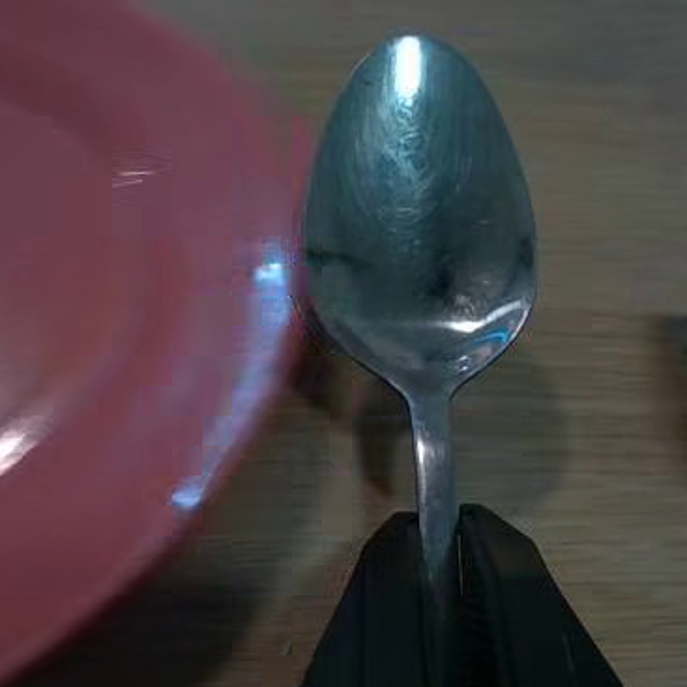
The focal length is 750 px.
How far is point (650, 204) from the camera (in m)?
0.184
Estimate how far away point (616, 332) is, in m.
0.154
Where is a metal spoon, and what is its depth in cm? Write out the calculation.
Location: (420, 225)
Edges: (322, 326), (521, 326)
Apparent size = 521 - 322 = 199 px
True size ≈ 3.2 cm
Distance from the camera = focal length · true size / apparent size = 750 · 3.2 / 199 = 12.1 cm
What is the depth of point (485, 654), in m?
0.080
